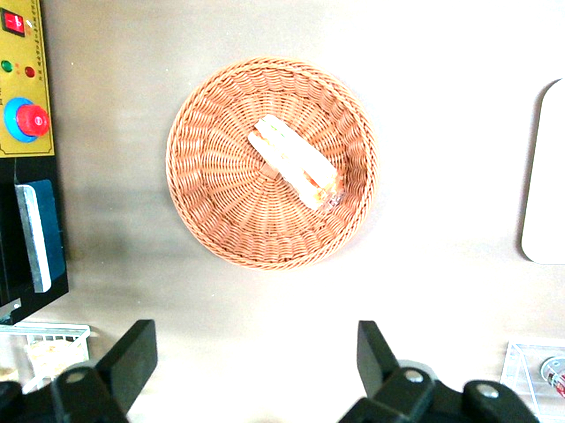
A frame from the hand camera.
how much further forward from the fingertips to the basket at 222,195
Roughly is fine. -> About 373 mm along the axis.
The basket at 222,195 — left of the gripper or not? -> Yes.
